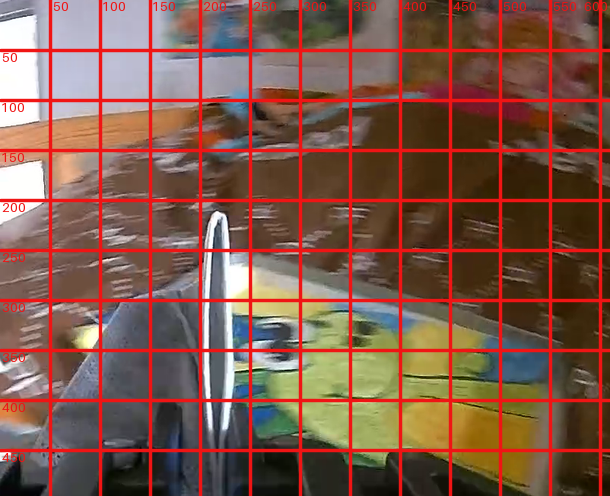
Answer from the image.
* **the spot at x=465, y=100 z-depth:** 30.6 in
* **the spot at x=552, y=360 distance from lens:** 18.7 in
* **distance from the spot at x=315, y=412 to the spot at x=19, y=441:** 9.0 in
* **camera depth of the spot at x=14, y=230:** 24.8 in
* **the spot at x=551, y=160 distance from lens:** 26.3 in
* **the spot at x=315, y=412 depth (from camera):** 16.4 in
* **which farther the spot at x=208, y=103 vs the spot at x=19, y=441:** The spot at x=208, y=103
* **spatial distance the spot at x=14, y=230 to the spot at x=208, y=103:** 25.0 in
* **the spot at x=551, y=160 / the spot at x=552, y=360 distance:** 11.8 in
